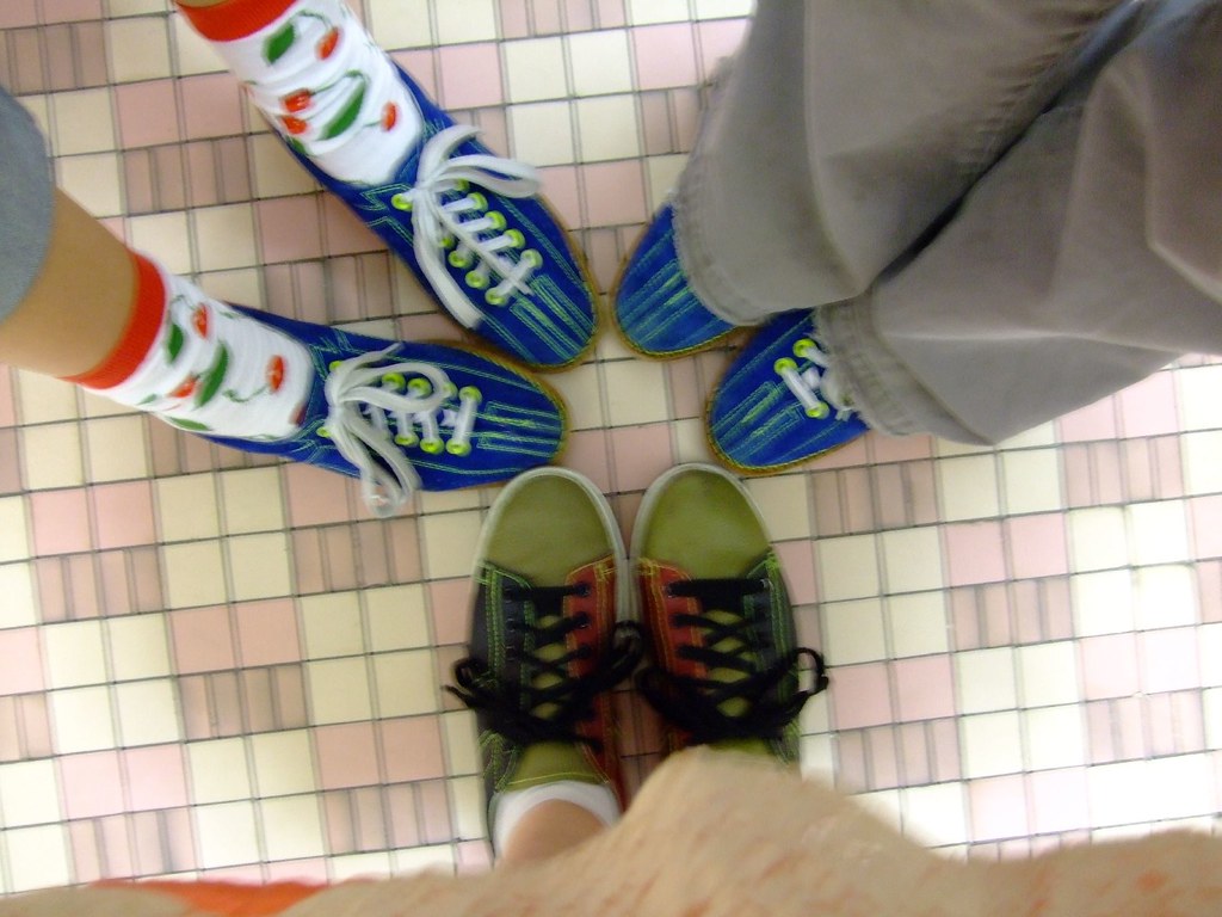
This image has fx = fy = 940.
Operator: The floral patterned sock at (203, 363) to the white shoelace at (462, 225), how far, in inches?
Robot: 6.9 inches
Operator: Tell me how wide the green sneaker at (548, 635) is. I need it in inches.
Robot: 4.2 inches
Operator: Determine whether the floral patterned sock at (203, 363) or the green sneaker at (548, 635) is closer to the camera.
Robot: the floral patterned sock
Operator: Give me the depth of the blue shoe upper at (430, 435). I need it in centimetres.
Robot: 57.0 centimetres
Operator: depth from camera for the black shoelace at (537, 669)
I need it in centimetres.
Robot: 58.9 centimetres
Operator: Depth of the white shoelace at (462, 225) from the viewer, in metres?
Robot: 0.551 metres
